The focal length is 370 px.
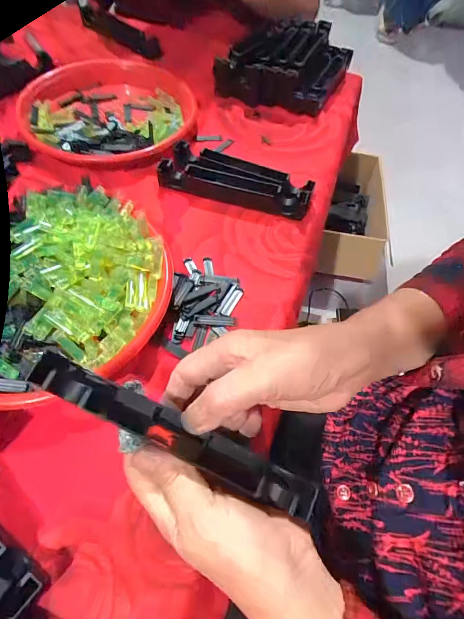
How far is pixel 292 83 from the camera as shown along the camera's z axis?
60.0 centimetres

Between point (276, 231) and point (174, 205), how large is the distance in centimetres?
13.7

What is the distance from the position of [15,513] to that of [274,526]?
0.212m

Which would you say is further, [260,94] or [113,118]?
[260,94]

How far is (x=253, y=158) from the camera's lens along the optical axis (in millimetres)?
578

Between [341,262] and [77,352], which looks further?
[341,262]

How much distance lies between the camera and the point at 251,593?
0.200 m

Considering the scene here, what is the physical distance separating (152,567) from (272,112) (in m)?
0.619

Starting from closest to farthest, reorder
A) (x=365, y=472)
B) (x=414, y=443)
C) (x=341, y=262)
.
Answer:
(x=414, y=443)
(x=365, y=472)
(x=341, y=262)

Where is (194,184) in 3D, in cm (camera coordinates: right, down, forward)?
(-4.8, -16.0, 46.8)

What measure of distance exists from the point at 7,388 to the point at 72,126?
38.0 cm

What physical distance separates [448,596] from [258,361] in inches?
6.98

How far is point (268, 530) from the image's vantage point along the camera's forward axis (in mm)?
218

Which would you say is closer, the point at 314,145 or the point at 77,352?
the point at 77,352

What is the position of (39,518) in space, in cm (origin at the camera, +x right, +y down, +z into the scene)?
(-15.3, 16.6, 29.0)

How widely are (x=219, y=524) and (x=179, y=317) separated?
21.1 cm

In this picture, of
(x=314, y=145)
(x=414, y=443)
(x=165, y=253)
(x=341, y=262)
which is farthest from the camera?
(x=341, y=262)

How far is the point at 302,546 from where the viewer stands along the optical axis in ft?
0.737

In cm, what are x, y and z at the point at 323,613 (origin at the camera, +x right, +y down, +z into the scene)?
(5.1, 16.8, 20.2)

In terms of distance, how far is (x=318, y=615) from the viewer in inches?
7.84

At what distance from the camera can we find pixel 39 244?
0.378 meters

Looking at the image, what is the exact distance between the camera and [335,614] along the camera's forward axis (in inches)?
8.10

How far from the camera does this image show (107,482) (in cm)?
30.6
